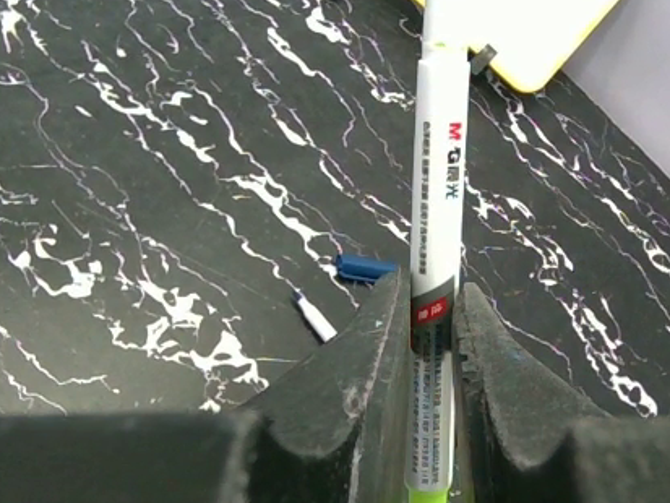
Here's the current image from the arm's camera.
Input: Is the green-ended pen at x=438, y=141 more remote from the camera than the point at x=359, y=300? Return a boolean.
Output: False
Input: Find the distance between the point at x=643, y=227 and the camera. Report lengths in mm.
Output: About 613 millimetres from the camera.
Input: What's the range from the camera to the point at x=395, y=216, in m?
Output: It's about 0.499 metres away.
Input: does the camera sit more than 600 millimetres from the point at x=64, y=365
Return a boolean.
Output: False
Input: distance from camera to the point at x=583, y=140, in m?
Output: I'd estimate 0.649 metres.
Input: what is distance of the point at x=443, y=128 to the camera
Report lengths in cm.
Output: I'd estimate 13.1 centimetres.
